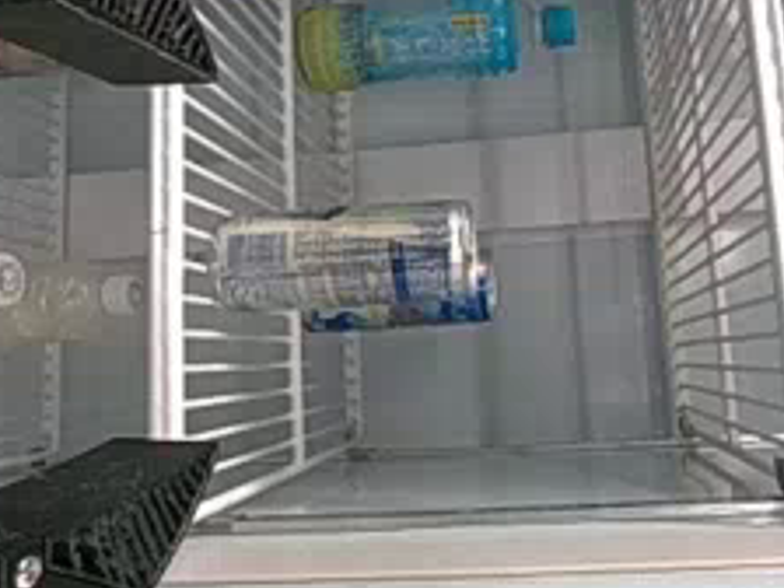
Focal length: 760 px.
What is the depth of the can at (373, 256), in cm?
39.3
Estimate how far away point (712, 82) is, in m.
0.454
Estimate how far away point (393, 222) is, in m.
0.393
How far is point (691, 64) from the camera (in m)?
0.498
